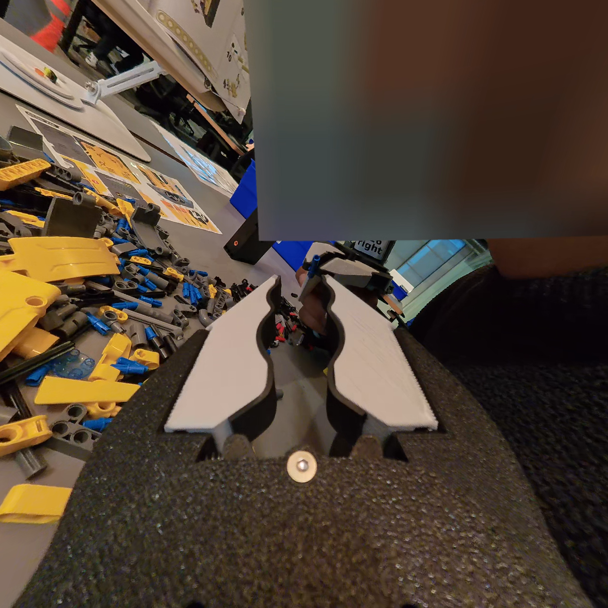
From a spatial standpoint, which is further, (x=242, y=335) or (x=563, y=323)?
(x=563, y=323)

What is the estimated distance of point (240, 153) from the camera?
2072 mm

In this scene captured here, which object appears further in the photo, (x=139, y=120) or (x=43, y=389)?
(x=139, y=120)

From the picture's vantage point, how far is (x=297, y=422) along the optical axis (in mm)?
220

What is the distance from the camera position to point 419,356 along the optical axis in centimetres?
8.4

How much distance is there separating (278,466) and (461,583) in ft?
0.11

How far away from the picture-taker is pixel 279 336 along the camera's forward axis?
0.30 meters

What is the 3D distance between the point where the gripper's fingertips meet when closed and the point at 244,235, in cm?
23.2

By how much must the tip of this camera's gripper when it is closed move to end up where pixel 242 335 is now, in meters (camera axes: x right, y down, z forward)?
(-0.022, 0.026, -0.061)

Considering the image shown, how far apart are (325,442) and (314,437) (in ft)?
0.04

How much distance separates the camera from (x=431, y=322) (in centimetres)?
32.5

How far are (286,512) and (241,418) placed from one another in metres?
0.03

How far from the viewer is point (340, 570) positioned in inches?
1.56

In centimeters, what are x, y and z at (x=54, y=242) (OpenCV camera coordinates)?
(-13.7, -3.4, 14.1)

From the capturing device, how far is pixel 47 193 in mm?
182

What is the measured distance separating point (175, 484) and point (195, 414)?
0.02 meters

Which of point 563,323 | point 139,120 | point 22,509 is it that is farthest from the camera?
point 139,120

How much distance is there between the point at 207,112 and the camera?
220.9cm

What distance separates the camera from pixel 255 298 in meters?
0.11

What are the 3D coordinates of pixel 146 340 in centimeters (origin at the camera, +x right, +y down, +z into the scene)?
(-10.0, 2.3, 16.2)

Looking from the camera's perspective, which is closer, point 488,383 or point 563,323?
point 563,323

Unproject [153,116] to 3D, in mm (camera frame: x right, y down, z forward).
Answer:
(-1966, -2440, 3323)

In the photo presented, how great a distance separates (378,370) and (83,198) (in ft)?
0.59

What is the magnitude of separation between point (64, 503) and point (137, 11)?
0.39 meters

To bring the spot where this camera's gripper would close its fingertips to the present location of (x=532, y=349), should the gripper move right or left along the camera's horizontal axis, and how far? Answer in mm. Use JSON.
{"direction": "right", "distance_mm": 177}

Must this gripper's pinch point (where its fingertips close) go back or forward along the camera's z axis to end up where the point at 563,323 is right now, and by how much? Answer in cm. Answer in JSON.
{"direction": "forward", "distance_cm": 2.8}

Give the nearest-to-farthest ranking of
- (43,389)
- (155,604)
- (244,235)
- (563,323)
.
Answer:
(155,604) → (43,389) → (563,323) → (244,235)
